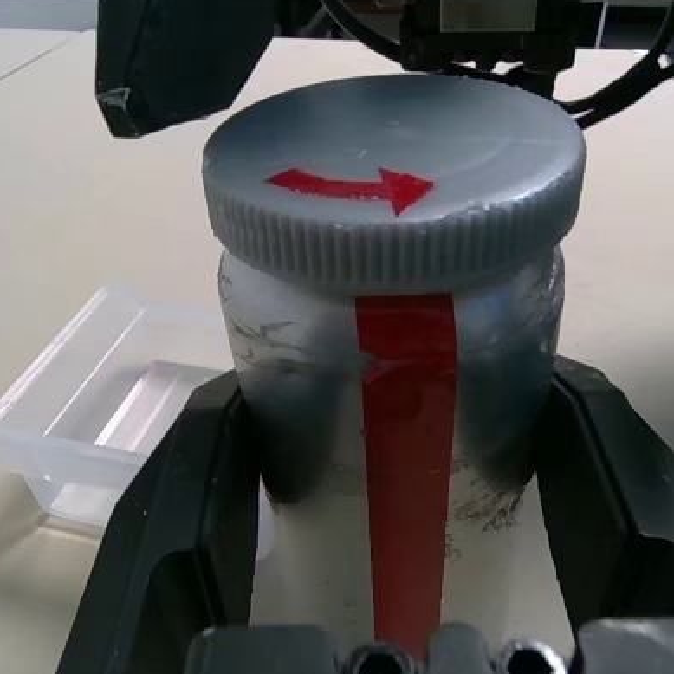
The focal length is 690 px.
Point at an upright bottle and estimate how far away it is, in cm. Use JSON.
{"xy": [385, 395], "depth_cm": 8.9}
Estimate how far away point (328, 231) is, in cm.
7.6
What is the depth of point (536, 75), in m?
0.17
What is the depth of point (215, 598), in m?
0.09
